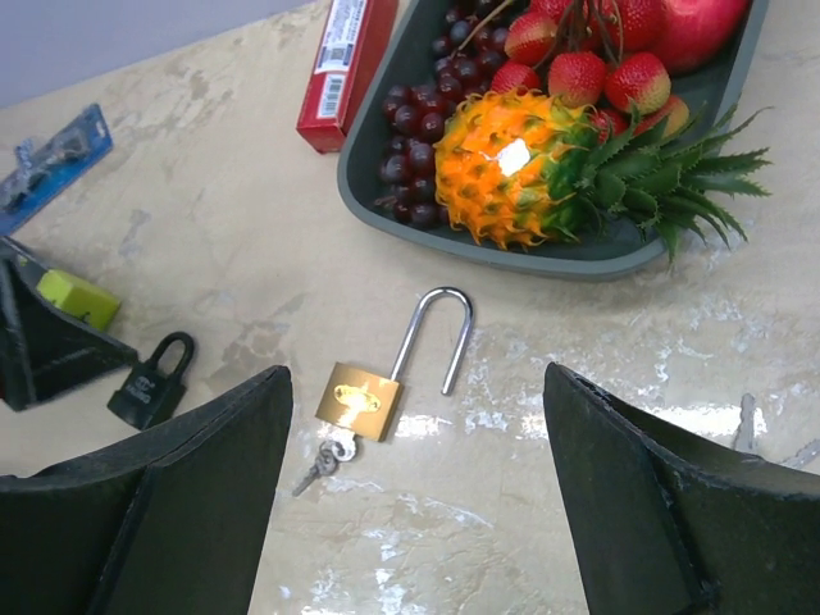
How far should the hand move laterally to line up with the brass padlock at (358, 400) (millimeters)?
44 millimeters left

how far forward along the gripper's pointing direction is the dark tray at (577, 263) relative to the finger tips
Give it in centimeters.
~13.3 centimeters

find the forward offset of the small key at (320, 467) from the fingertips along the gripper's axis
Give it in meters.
~0.073 meters

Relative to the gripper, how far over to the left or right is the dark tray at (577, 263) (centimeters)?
9.4 centimeters right

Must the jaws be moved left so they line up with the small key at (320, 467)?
Yes

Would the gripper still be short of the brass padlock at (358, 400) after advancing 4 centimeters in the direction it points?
Yes

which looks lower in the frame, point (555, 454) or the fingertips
Point (555, 454)

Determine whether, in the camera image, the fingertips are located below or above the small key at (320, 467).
Above

